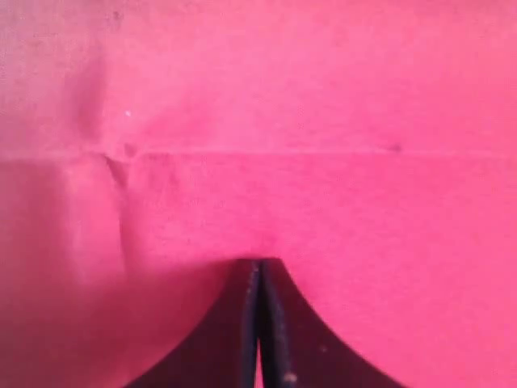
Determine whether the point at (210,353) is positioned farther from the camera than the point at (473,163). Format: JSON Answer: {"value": false}
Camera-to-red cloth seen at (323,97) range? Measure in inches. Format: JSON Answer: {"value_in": 4.4}
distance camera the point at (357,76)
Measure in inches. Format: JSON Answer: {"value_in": 4.4}
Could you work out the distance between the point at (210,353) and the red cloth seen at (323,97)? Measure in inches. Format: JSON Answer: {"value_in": 2.9}
